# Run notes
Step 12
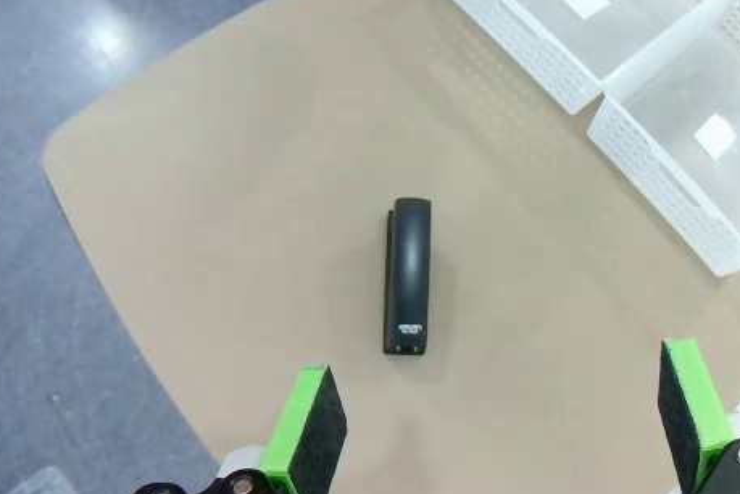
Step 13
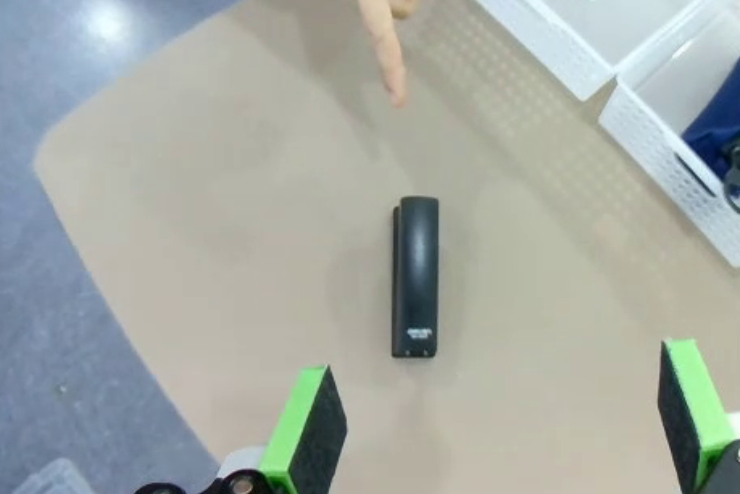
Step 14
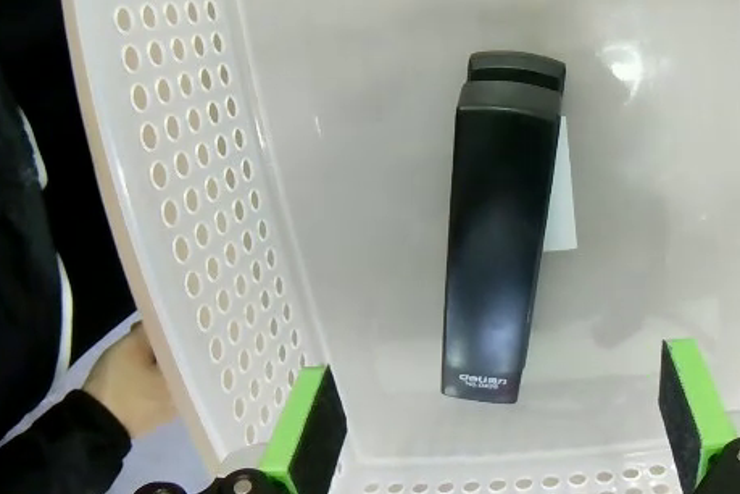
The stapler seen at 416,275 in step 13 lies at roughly 405 mm from the camera.
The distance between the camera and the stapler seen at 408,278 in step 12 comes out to 421 mm.
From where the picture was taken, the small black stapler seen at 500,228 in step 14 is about 167 mm away.
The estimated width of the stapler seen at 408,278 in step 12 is 33 mm.
